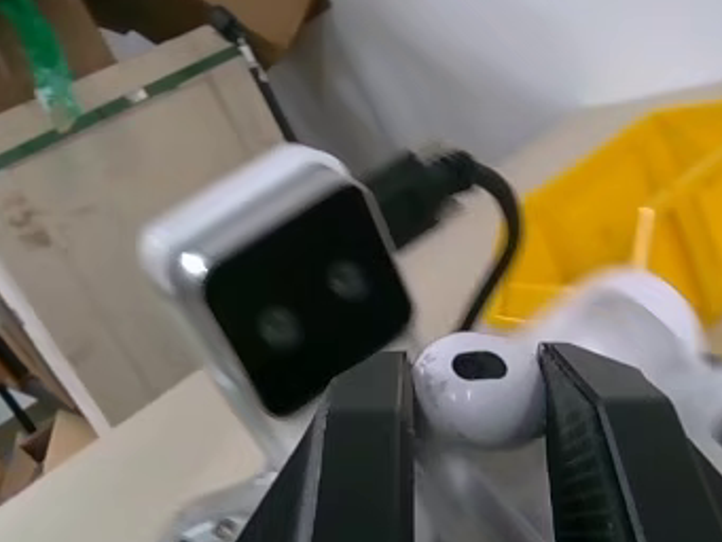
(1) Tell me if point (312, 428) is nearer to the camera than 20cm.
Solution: yep
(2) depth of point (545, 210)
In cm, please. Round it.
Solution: roughly 48cm
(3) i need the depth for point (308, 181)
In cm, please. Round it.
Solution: roughly 18cm
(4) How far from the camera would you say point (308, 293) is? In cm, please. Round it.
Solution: roughly 18cm
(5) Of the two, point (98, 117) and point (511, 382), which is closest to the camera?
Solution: point (511, 382)
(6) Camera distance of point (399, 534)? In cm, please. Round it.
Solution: roughly 6cm
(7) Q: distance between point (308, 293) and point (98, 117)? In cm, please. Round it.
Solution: roughly 90cm
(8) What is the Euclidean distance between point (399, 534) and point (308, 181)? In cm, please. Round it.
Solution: roughly 12cm
